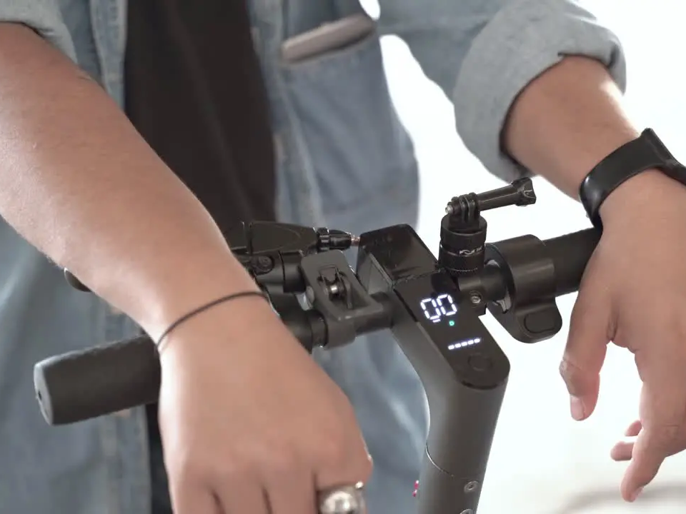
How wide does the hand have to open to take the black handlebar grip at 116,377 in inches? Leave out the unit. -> 1.4
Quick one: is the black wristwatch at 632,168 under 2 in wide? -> Yes
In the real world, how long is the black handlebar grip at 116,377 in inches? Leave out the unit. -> 6.0
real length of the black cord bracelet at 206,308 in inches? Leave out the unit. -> 2.3
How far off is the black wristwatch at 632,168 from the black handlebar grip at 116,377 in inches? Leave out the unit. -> 13.3
